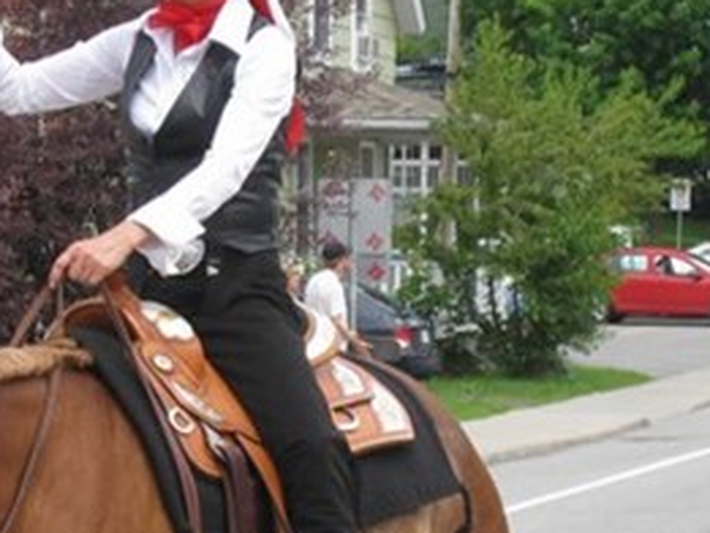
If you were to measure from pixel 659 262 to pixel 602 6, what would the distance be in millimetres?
11053

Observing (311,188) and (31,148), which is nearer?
(31,148)

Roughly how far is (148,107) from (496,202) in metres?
29.2

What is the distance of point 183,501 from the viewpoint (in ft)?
16.5

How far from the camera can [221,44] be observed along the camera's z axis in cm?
539

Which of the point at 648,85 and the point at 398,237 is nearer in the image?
the point at 398,237

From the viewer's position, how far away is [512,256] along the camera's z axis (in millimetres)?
34591

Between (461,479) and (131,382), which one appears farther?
(461,479)

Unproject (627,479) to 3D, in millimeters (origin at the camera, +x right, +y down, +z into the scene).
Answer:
(2476, 1946, 22274)

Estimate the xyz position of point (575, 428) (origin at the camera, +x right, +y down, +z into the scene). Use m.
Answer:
(2.49, 1.83, 27.62)

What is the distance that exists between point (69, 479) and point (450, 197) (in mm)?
29844

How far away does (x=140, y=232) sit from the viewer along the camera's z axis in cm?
510

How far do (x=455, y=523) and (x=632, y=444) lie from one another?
20.9m

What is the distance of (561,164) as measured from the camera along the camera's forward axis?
34.7 meters

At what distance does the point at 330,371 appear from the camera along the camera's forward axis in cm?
594

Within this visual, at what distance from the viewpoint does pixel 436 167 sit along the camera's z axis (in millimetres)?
52748

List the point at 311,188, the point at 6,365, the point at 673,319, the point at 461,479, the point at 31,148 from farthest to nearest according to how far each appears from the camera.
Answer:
the point at 673,319 > the point at 311,188 > the point at 31,148 > the point at 461,479 > the point at 6,365

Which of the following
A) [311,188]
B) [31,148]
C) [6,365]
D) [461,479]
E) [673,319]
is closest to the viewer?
[6,365]

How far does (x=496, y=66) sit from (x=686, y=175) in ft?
109

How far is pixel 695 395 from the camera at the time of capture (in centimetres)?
3397

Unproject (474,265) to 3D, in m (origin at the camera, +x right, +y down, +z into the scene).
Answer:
(1.72, -0.02, 35.07)

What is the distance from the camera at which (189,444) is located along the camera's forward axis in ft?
16.8

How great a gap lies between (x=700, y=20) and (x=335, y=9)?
36.9 metres
